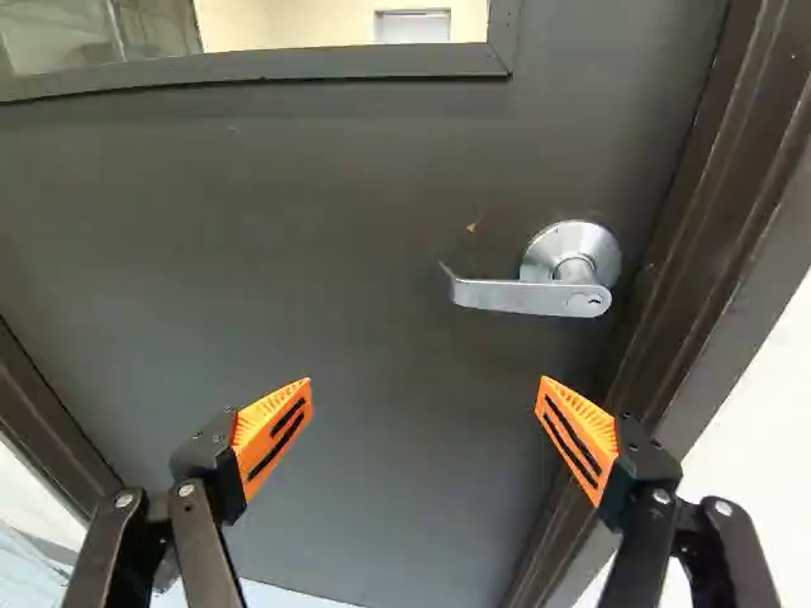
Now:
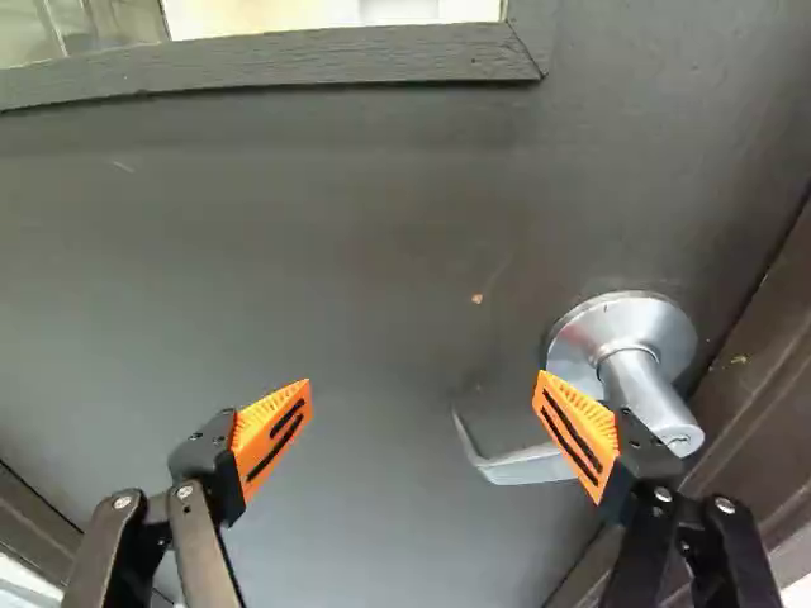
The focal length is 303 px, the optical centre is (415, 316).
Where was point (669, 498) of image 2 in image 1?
on the gripper
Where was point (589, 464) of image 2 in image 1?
on the gripper
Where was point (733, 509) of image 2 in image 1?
on the gripper
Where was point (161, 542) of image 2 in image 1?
on the gripper
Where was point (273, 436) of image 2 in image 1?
on the gripper
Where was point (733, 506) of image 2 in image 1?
on the gripper
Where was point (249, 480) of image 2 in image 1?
on the gripper
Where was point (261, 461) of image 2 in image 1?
on the gripper
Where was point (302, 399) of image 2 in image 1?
on the gripper
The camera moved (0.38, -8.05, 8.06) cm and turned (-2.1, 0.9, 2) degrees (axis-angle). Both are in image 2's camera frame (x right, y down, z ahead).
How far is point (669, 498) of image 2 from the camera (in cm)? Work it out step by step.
Match in image 1: it moves with the camera, so can't triangulate
Estimated depth ≈ 10.5 cm
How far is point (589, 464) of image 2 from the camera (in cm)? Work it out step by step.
Match in image 1: it moves with the camera, so can't triangulate
Estimated depth ≈ 12.9 cm
